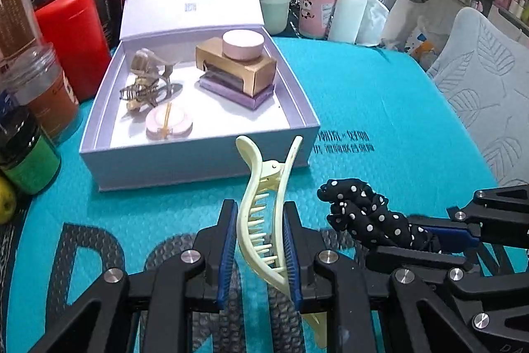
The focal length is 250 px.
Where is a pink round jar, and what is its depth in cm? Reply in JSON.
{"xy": [243, 44], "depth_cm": 27.3}
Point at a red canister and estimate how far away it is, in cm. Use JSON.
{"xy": [71, 40], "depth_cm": 24.7}
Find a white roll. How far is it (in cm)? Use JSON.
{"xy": [348, 13], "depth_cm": 43.3}
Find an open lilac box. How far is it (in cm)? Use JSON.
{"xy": [299, 110], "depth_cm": 26.8}
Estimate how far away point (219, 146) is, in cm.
21.4
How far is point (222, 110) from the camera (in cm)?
31.0
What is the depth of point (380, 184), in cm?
25.4
